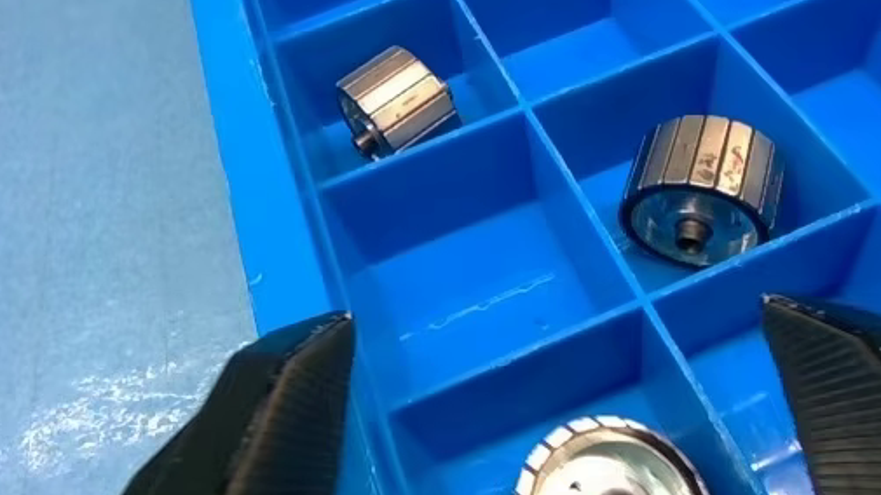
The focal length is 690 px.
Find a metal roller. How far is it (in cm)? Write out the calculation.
Pixel: (702, 199)
Edge pixels: (684, 264), (723, 119)
Span in pixels = √((723 − 684)² + (264 − 119)²) = 150 px
Physical span ≈ 3.5 cm
Depth = focal length × physical span / span in pixels = 690 × 3.5 / 150 = 16.1 cm
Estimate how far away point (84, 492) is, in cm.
18.5
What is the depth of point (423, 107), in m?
0.176
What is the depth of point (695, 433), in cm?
12.9
